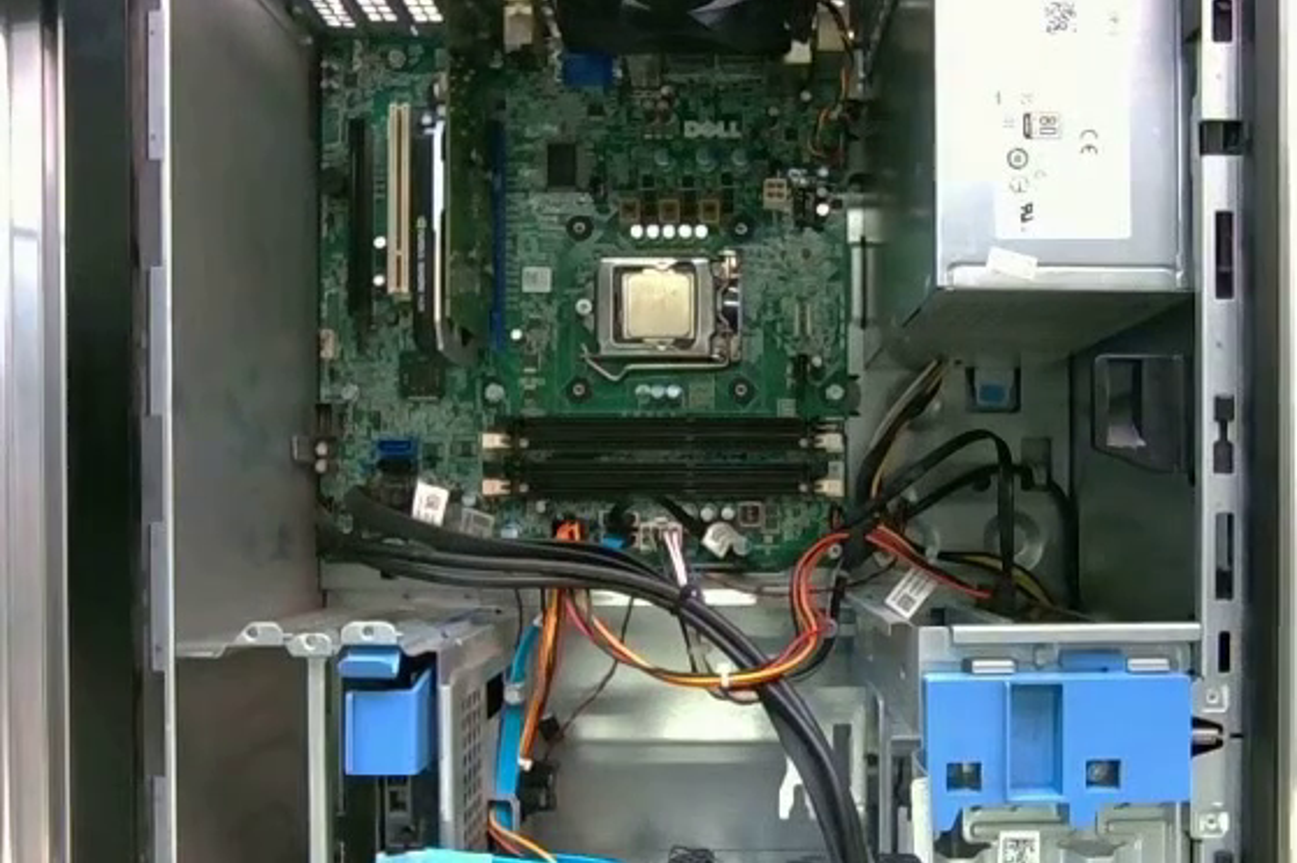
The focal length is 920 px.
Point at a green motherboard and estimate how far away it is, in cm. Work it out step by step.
Position in the image: (585, 258)
Edge pixels: (323, 285), (848, 285)
Span in the image = 848 - 323 = 525 px
Actual span ~ 24.2 cm
Depth = focal length * actual span / span in the image = 920 * 24.2 / 525 = 42.4 cm
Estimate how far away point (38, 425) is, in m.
0.434
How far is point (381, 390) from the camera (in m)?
0.420
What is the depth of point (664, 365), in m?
0.421
